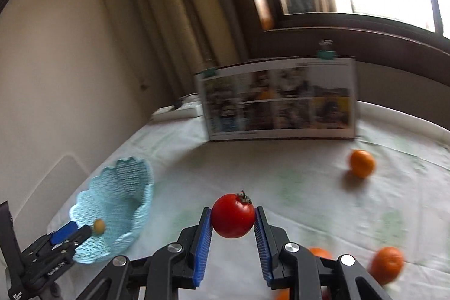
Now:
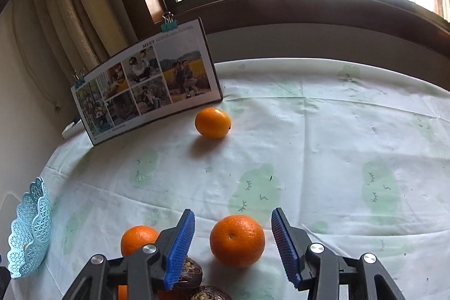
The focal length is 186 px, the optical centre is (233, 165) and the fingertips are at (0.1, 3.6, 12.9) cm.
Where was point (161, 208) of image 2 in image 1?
[319, 231]
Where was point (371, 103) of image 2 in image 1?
out of view
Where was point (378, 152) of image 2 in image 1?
out of view
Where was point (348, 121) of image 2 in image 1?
[442, 186]
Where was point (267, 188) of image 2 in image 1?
[398, 229]
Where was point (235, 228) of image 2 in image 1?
[395, 257]
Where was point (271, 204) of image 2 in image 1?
[400, 242]
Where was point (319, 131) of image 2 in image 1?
[427, 191]
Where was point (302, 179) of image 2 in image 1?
[417, 226]
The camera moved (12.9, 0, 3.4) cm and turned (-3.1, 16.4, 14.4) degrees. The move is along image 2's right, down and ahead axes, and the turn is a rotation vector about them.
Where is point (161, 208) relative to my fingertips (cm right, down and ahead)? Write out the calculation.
In image 1: (319, 231)
Lens distortion: too large to triangulate
Depth by eye ≈ 17.9 cm
Right of the camera ≈ -7.5 cm
Down from the camera ≈ 4.5 cm
From the fingertips = (right, down, depth) - fingertips = (-7.5, 4.5, 17.9) - (0.1, 3.6, 12.9) = (-7.6, 0.9, 5.0) cm
Would closing now pinch that exact spot? no
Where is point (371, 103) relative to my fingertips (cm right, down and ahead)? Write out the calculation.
In image 1: out of view, so can't triangulate
Depth by eye ≈ 20.5 cm
Right of the camera ≈ 20.2 cm
Down from the camera ≈ -9.1 cm
From the fingertips = (right, down, depth) - fingertips = (20.2, -9.1, 20.5) - (0.1, 3.6, 12.9) = (20.1, -12.7, 7.6) cm
Would closing now pinch that exact spot? no
